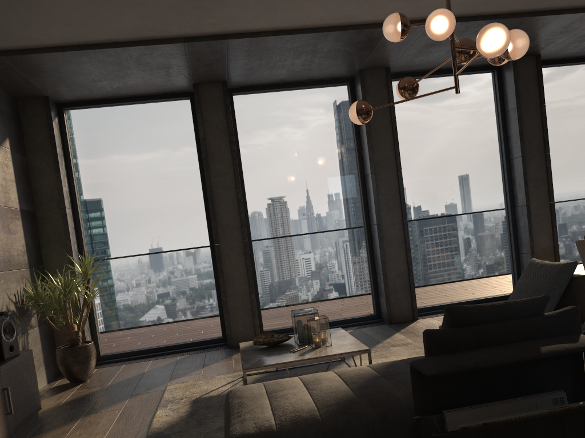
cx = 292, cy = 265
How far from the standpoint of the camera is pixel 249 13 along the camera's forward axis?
4.16 metres

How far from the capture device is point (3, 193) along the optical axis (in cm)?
473

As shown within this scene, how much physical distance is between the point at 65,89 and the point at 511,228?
5496 mm

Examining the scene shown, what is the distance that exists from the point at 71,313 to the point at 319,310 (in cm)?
279

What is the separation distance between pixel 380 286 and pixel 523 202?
207cm

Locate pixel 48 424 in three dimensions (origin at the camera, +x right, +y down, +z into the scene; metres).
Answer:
(-1.86, 1.22, 3.86)

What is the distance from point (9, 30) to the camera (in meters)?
3.92

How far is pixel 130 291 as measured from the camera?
5.90 metres

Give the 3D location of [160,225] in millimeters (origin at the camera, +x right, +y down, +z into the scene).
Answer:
(-1551, -465, 5915)

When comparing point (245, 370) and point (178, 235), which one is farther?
point (178, 235)

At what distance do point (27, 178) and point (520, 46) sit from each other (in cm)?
483

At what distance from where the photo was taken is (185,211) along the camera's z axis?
5949mm

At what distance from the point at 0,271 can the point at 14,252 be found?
0.40 m

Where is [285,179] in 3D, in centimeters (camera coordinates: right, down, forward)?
(-8, -104, 609)

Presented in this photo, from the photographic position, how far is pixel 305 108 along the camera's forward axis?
239 inches

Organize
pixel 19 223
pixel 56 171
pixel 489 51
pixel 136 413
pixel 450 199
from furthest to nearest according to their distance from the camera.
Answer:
pixel 450 199 → pixel 56 171 → pixel 19 223 → pixel 136 413 → pixel 489 51

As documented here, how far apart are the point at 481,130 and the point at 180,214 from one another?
390 centimetres

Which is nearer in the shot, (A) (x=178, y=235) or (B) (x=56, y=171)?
(B) (x=56, y=171)

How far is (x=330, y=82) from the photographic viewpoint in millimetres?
6068

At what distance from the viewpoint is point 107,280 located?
586 cm

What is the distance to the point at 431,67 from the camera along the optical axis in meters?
6.12

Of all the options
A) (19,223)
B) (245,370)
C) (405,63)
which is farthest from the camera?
(405,63)

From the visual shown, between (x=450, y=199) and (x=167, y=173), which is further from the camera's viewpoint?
(x=450, y=199)
